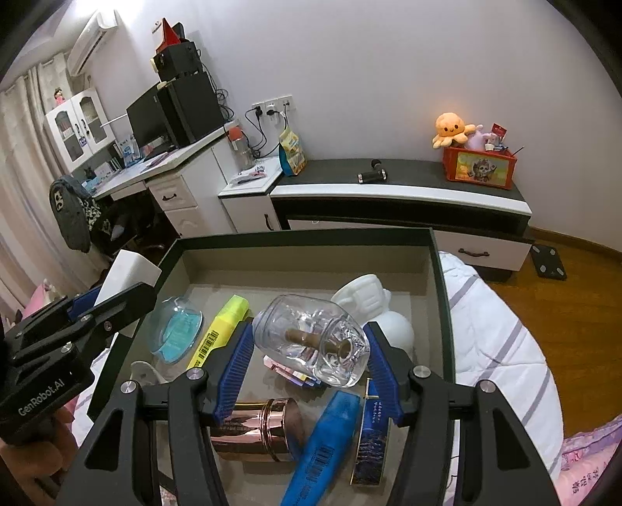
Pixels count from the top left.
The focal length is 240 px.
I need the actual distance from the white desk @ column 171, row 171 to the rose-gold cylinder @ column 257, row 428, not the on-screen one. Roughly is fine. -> Roughly 113 cm.
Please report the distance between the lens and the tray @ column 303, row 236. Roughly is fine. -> Roughly 22 cm.
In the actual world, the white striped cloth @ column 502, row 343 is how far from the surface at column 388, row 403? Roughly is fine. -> Roughly 16 cm.
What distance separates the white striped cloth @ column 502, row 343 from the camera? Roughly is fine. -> Roughly 15 cm.
